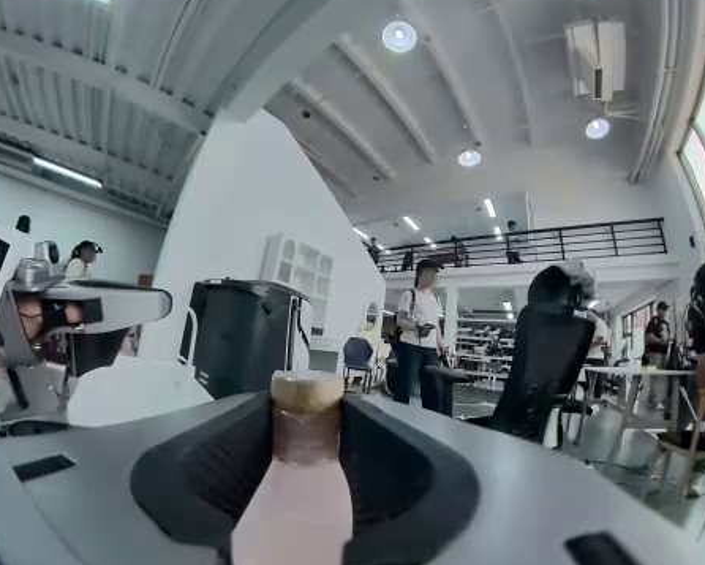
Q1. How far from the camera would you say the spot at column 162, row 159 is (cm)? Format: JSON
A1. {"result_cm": 223.6}

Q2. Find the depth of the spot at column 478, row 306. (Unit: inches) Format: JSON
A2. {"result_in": 262.8}

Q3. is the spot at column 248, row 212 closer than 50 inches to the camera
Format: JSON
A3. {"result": false}

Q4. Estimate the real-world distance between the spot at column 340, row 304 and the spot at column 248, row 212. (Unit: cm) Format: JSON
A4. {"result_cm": 202.7}

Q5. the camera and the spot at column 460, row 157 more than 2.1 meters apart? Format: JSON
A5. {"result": true}

